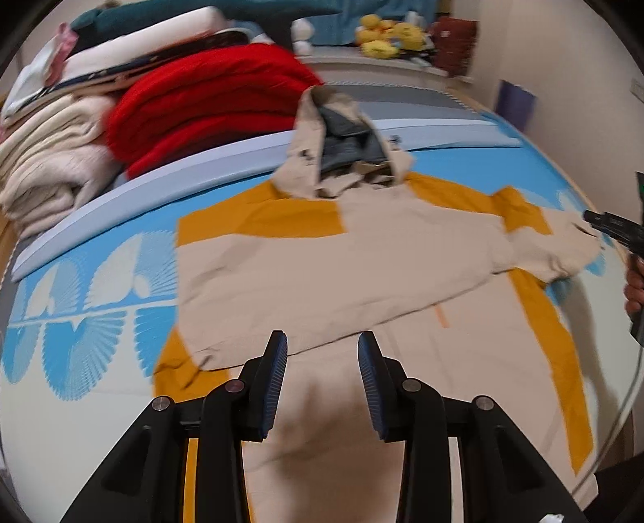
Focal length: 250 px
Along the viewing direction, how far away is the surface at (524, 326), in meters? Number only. 0.282
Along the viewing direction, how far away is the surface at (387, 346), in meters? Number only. 0.275
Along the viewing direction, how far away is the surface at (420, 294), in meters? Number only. 0.317
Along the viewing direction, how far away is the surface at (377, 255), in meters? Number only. 0.350
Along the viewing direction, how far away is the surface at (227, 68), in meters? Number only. 0.382
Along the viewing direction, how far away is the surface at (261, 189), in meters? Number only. 0.441
